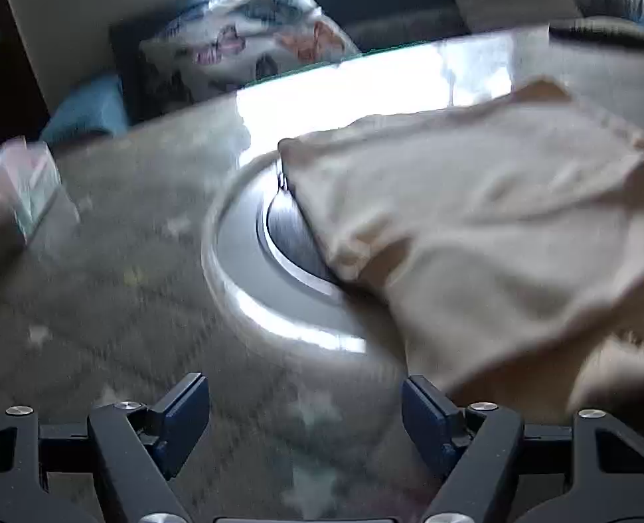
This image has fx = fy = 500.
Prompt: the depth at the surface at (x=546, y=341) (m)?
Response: approx. 0.188 meters

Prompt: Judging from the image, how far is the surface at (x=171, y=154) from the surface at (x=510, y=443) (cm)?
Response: approx. 46.0 centimeters

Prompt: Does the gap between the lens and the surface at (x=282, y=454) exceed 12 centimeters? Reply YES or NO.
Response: YES

